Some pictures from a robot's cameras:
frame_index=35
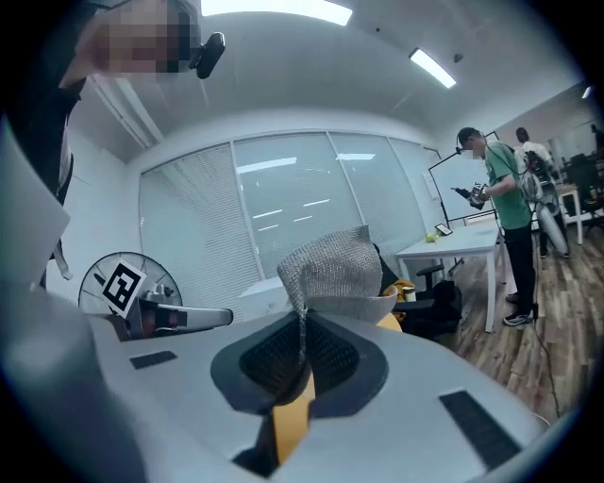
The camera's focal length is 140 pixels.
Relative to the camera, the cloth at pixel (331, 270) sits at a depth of twelve centimetres.
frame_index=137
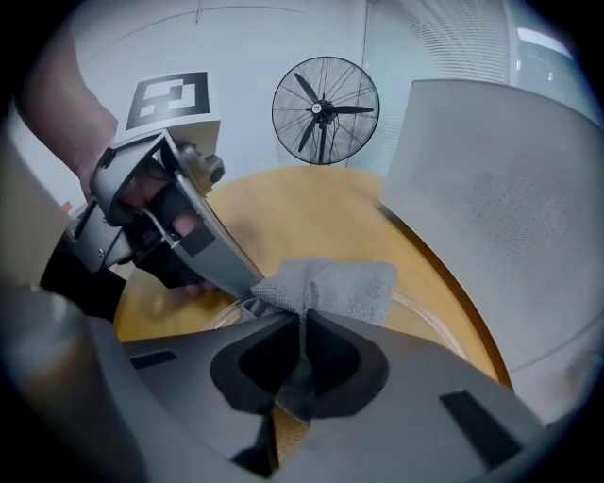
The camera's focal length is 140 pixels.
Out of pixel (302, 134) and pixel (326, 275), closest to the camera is pixel (326, 275).
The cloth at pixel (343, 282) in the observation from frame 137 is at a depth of thirteen centimetres.
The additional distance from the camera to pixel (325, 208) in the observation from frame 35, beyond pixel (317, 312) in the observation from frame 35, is one hundred twenty-three centimetres.
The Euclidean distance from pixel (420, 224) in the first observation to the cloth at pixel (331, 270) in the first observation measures two hundred fourteen centimetres.
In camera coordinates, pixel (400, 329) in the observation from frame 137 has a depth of ten centimetres.
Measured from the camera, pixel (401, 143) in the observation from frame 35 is one hundred seventy-eight centimetres away.
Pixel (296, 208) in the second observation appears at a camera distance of twenty-seven centimetres.
